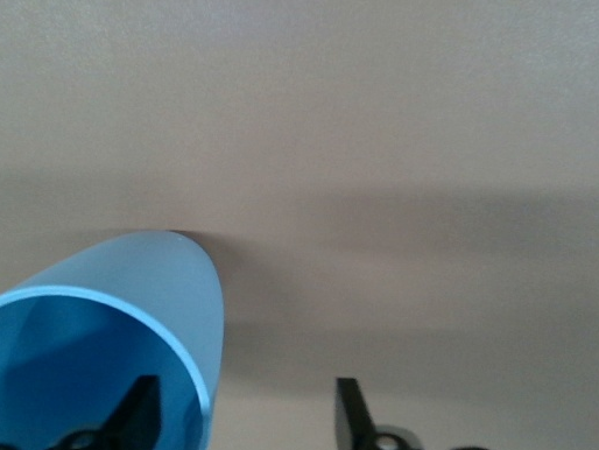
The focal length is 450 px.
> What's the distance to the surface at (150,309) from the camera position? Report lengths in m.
I'd estimate 0.125 meters.
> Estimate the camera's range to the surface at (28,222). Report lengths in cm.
21.7 centimeters.
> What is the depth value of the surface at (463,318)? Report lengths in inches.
Its depth is about 9.1 inches.
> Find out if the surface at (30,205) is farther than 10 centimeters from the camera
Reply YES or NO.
YES
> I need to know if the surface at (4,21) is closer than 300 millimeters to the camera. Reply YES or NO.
YES
